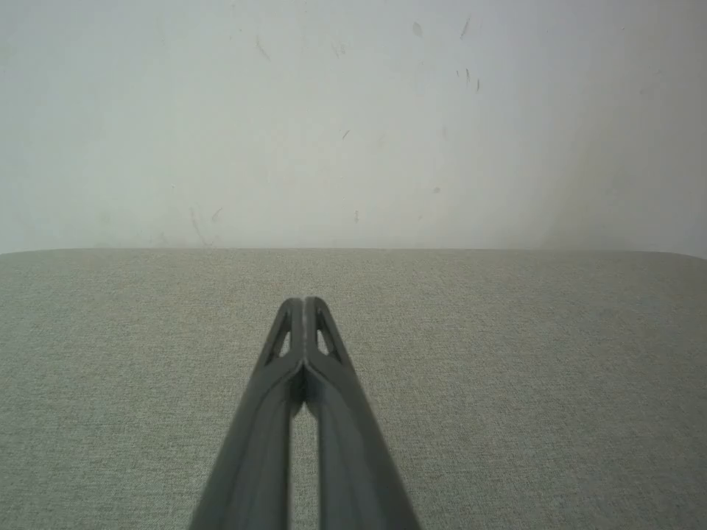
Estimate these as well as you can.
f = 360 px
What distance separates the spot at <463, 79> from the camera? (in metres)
Roughly 0.520 m.

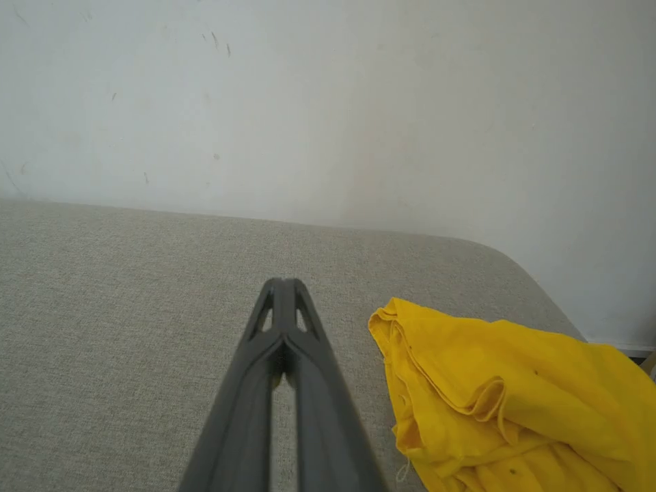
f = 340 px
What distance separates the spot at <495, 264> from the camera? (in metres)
Roughly 0.453 m.

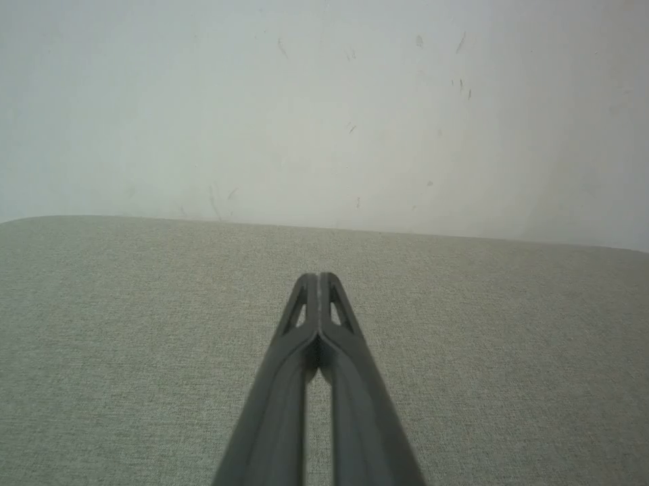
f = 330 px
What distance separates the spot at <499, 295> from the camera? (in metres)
Roughly 0.358 m.

